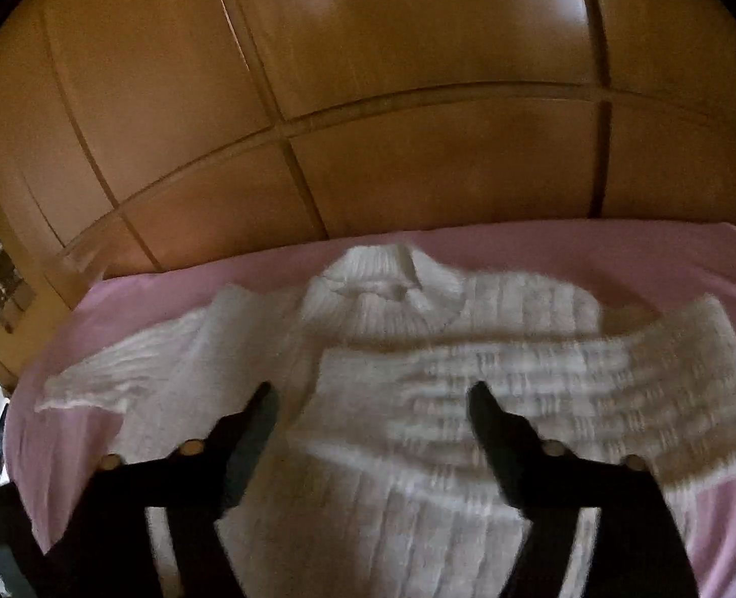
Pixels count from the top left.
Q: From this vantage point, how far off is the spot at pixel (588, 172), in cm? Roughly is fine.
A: Measured from the camera, the spot at pixel (588, 172) is 30 centimeters away.
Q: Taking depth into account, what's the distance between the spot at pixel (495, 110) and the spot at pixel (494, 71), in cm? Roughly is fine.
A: The actual distance between the spot at pixel (495, 110) and the spot at pixel (494, 71) is close to 5 centimeters.
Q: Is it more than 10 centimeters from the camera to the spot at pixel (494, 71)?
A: yes
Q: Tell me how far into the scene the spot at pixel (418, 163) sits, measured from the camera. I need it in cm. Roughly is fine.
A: Along the camera's viewing axis, the spot at pixel (418, 163) is 36 centimeters out.
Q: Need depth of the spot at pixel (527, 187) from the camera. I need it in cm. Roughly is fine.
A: The camera sees the spot at pixel (527, 187) at a depth of 34 centimeters.
